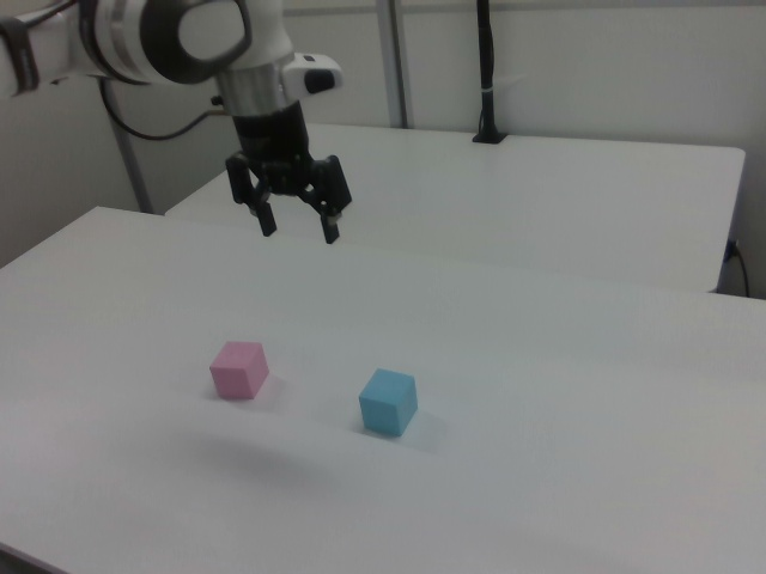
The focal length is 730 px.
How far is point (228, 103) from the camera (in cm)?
75.3
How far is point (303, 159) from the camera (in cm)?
79.7
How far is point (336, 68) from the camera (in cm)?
76.0
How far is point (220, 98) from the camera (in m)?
0.764
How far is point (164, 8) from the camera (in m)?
0.625
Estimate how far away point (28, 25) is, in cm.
65.2
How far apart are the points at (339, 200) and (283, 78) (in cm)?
14.3
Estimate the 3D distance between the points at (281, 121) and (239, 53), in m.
0.091
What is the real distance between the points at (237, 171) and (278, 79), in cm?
14.7
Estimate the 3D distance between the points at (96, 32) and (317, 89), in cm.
21.8
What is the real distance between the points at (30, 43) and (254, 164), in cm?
25.7
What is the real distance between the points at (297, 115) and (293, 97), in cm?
2.7
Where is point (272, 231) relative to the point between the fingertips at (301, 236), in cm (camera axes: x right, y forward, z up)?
-3.8, 2.0, 0.7
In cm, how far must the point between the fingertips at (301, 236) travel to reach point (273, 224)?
4.4
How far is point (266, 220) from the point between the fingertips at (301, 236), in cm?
4.8
